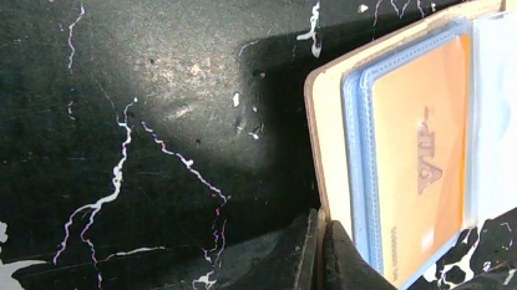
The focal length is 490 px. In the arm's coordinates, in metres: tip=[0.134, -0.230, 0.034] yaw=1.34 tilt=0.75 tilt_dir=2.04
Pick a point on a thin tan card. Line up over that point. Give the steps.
Thin tan card: at (419, 97)
Where the gripper would land: (285, 204)
Error right in the image ≈ 0.042 m
Error up in the image ≈ 0.035 m
Image right, in the arm's axes = (cos(yaw), sin(yaw)) = (cos(1.34), sin(1.34)) = (0.229, 0.973)
Image up, in the arm's axes = (-sin(yaw), cos(yaw)) = (-0.973, 0.229)
Move = error right * image right + error up * image up = 0.042 * (0.229, 0.973) + 0.035 * (-0.973, 0.229) = (-0.024, 0.049) m
Goal = tip + move = (0.134, -0.230) + (-0.024, 0.049) = (0.110, -0.181) m
Length of the move = sqrt((-0.024)^2 + 0.049^2) = 0.055 m
Lined up to begin with (within 0.02 m)? 0.055 >= 0.02, so no
